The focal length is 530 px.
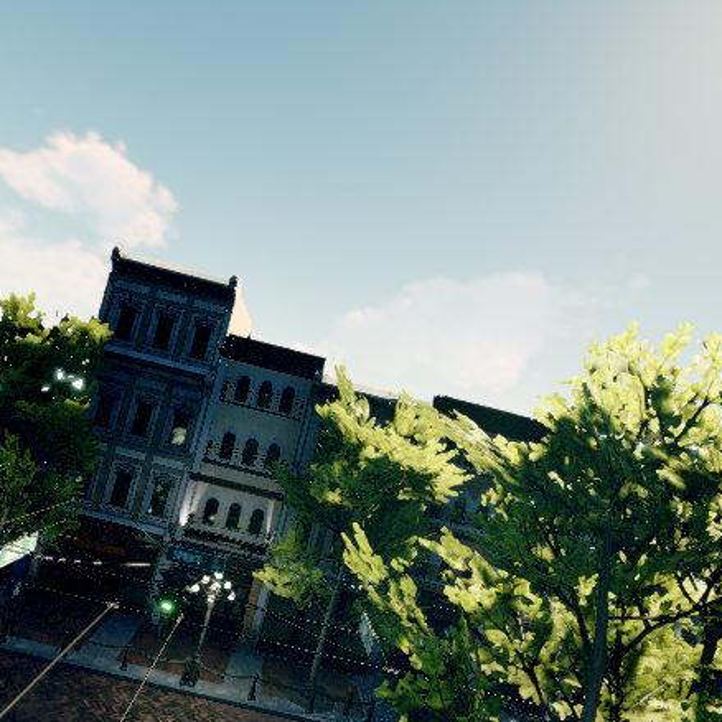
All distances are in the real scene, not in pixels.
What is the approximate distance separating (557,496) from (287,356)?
56.0 ft

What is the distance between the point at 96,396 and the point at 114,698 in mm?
11690

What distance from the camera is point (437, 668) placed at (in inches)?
184

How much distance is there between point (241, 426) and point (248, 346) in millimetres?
3365

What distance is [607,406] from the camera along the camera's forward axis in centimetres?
483

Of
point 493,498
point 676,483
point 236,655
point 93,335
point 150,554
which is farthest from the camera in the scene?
point 150,554

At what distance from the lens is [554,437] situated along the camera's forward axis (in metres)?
6.68

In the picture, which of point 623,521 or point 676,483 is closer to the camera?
point 676,483

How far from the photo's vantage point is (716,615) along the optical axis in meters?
5.53

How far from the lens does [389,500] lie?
67.1ft

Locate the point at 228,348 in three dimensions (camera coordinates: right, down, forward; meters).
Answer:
(-5.66, -0.42, 21.90)

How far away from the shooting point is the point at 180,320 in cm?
2193

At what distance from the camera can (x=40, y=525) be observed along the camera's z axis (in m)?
16.3

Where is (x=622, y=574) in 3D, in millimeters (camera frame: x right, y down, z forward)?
(2909, 2435, 6021)

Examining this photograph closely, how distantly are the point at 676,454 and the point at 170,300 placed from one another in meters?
20.1

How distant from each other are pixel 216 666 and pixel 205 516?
582 cm

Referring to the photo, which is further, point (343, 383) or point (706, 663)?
point (343, 383)

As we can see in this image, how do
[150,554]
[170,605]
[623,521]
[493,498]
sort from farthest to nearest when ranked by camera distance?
[150,554] → [170,605] → [493,498] → [623,521]

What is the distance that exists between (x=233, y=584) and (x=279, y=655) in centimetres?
333

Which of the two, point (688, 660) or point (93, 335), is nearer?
point (688, 660)

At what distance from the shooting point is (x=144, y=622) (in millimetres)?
19673

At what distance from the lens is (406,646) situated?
5656 millimetres

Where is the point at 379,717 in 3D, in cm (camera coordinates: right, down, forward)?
(63, 1246, 1740)
